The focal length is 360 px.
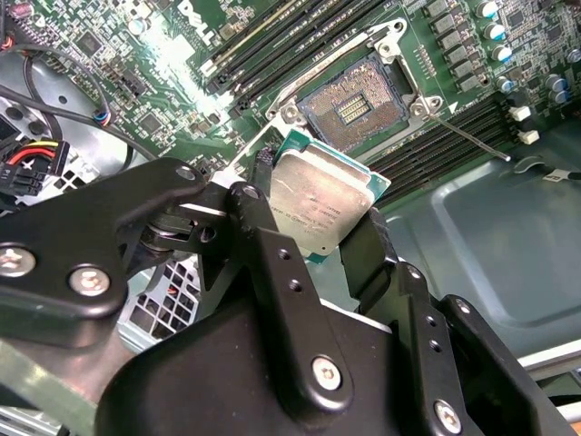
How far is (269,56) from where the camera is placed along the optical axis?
0.22 m

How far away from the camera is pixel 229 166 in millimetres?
265

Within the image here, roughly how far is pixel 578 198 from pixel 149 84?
27.3 centimetres

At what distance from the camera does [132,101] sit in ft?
0.80

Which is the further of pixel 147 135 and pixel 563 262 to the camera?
pixel 147 135

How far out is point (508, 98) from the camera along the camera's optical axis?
22.6cm

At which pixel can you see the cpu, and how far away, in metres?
[319, 205], 0.151 metres

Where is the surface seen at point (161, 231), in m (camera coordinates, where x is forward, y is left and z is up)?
(0.109, 0.039, -0.005)

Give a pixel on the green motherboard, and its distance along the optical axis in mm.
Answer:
[163, 54], 225 mm

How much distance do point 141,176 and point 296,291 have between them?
53 mm

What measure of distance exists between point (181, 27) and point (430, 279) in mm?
218

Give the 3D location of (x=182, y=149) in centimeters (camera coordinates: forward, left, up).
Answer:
(26.3, 7.8, 4.8)

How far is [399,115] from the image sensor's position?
243mm

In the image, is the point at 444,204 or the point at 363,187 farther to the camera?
the point at 444,204

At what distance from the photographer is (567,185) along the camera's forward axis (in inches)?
8.52

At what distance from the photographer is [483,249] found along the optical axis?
221 mm

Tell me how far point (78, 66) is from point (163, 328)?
0.20 m

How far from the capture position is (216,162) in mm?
268

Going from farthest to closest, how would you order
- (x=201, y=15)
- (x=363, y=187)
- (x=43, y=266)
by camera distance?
(x=201, y=15) → (x=363, y=187) → (x=43, y=266)
